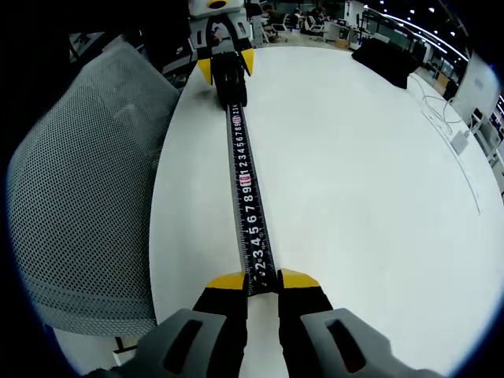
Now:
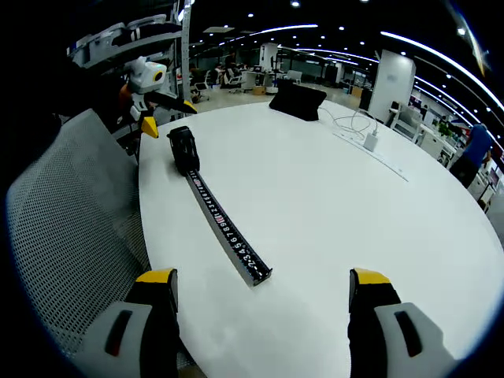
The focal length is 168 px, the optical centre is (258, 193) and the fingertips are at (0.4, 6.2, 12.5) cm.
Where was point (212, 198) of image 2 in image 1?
[247, 145]
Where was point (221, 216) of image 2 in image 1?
[249, 175]
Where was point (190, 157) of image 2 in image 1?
[236, 88]
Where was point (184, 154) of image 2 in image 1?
[226, 83]
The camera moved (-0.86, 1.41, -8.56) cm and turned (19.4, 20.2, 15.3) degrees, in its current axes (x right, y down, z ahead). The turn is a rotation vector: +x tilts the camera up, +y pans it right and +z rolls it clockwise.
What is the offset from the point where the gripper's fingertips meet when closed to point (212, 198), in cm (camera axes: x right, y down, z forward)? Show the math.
In image 1: (247, 145)
Lens distortion: small
With the camera's turn undone = (247, 145) rotated by (-19.4, -20.2, -15.3) degrees = (179, 215)
Shift in x = 179 - 212 = -33 px
Pixels from centre = 179 - 258 = -79 px
Depth = (focal length · move right - pixels from centre · move ahead) / shift = (168 · (-0.86) - (-79) · (-8.56)) / (-33) = (-144.48 - 676.24) / (-33) = -820.72 / (-33) = 24.9 cm
Right of the camera ≈ -7.0 cm
Down from the camera ≈ 0.6 cm
From the fingertips = (right, down, depth) - fingertips = (-7.0, 0.6, 24.9) - (0.4, 6.2, 12.5) = (-7.4, -5.6, 12.4) cm
Is that point where the fingertips would close? no
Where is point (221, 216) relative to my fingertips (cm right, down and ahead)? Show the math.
In image 1: (249, 175)
Lens distortion: small
With the camera's turn undone = (249, 175) rotated by (-19.4, -20.2, -15.3) degrees = (188, 246)
Shift in x = 188 - 221 = -33 px
Pixels from centre = 188 - 258 = -70 px
Depth = (focal length · move right - pixels from centre · move ahead) / shift = (168 · (-0.86) - (-70) · (-8.56)) / (-33) = (-144.48 - 599.2) / (-33) = -743.68 / (-33) = 22.5 cm
Right of the camera = (x - centre x) · depth / focal length = (221 - 258) · 22.5 / 168 = -5.0 cm
Down from the camera = (y - centre y) · depth / focal length = (216 - 193) · 22.5 / 168 = 3.1 cm
From the fingertips = (right, down, depth) - fingertips = (-5.0, 3.1, 22.5) - (0.4, 6.2, 12.5) = (-5.4, -3.1, 10.0) cm
Is that point where the fingertips would close? no
